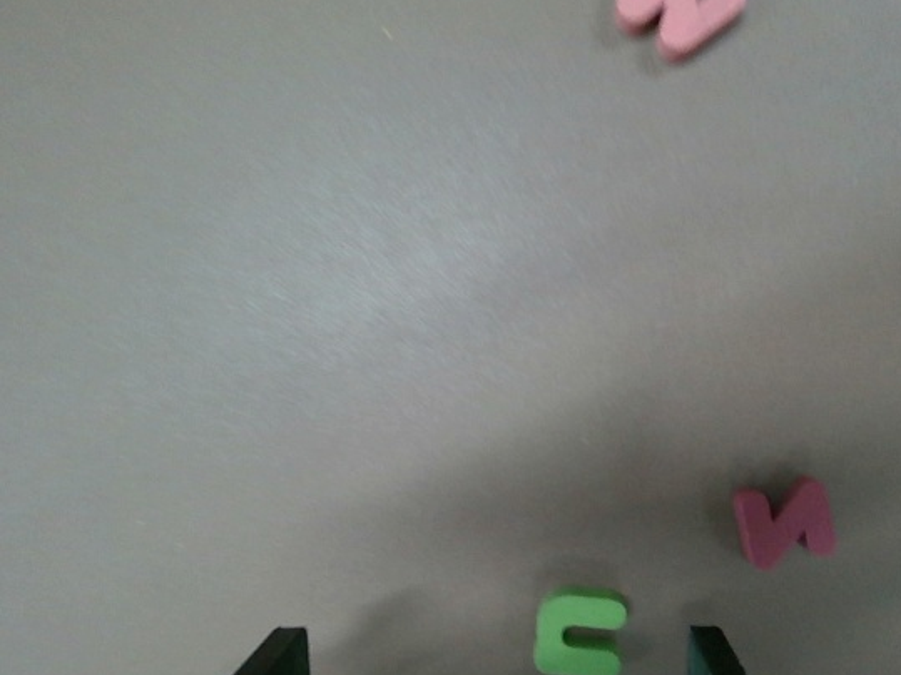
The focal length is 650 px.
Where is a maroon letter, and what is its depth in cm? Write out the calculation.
Location: (784, 523)
Edges: (739, 531), (831, 513)
Apparent size = √((831 − 739)² + (531 − 513)²) = 94 px
True size ≈ 2.6 cm
Distance = focal length × true size ÷ apparent size = 650 × 2.6 ÷ 94 = 18.0 cm
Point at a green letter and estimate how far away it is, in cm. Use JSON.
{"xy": [554, 637], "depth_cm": 18.1}
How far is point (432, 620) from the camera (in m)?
0.19
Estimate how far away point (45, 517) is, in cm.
18.3
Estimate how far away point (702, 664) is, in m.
0.13
